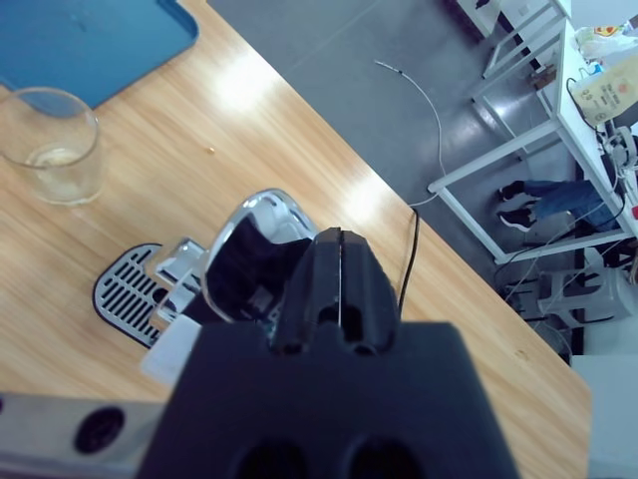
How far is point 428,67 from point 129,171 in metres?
2.503

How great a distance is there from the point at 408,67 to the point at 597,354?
7.880ft

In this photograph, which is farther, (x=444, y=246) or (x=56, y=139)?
(x=444, y=246)

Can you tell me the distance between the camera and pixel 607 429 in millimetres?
1612

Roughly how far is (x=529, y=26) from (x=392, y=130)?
8.581ft

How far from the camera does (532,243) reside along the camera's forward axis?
2212mm

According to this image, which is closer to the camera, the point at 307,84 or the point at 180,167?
the point at 180,167

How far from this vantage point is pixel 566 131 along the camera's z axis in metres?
1.206

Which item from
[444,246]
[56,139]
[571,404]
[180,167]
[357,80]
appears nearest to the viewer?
[56,139]

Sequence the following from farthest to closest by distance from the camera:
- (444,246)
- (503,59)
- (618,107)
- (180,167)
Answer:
1. (503,59)
2. (618,107)
3. (444,246)
4. (180,167)

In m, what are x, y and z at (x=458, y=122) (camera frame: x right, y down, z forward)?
(0.988, -0.993, 2.237)

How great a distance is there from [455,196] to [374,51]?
1075mm

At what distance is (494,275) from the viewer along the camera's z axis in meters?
1.973

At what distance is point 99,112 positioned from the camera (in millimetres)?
311

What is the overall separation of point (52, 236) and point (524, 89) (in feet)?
13.308

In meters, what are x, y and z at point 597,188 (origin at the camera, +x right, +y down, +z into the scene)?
(1.224, -0.297, 1.317)

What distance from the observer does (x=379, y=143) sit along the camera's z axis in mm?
1710

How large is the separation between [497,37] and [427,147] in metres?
2.281

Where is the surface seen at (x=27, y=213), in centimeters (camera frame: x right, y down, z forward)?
(-27.1, -3.7, 26.0)

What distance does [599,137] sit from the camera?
1.407 metres

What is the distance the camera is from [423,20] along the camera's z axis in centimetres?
235.7

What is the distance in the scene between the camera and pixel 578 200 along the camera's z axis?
1.848 m

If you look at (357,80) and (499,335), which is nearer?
(499,335)
